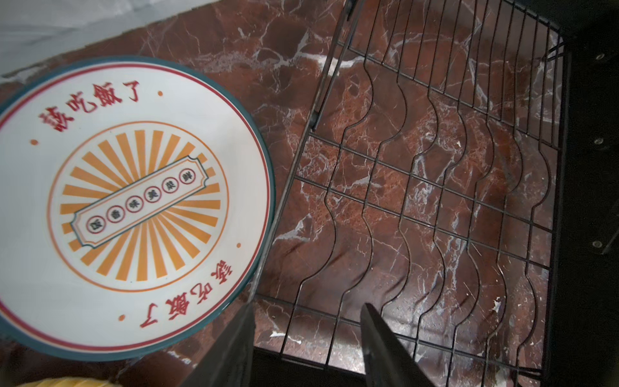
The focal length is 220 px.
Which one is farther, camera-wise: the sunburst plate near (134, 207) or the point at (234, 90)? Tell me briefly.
I think the point at (234, 90).

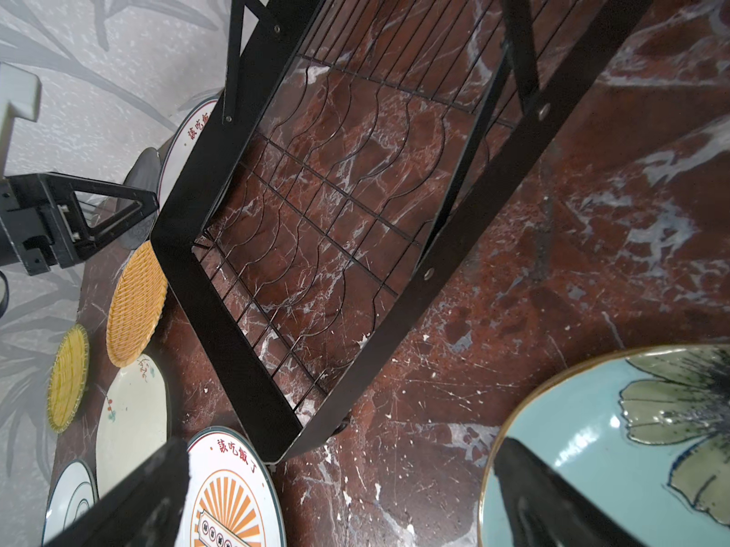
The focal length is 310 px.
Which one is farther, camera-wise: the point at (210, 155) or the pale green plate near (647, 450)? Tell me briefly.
I think the point at (210, 155).

